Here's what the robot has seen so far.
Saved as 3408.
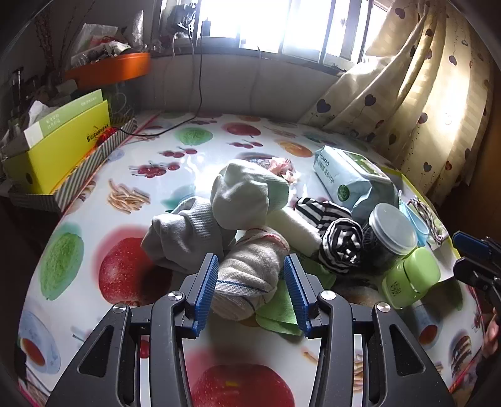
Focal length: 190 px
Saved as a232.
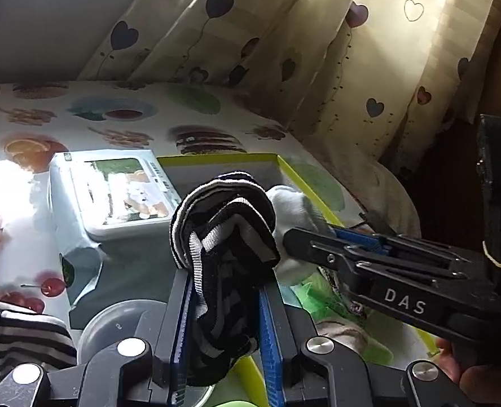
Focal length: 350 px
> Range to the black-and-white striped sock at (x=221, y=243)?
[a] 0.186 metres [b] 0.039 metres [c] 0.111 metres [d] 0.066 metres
c
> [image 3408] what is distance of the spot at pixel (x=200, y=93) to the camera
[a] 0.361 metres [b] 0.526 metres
b
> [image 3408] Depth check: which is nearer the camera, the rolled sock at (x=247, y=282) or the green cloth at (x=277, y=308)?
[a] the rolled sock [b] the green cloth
a
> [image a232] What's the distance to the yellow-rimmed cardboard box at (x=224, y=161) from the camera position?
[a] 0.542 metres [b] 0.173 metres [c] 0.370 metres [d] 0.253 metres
c
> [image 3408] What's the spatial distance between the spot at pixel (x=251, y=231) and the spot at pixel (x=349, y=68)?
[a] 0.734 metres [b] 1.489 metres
a
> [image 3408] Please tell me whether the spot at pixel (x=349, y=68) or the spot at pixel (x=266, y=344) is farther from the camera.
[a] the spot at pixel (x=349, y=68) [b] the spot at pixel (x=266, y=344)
a
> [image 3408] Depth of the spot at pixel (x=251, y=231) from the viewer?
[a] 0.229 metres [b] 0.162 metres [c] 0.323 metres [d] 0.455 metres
b
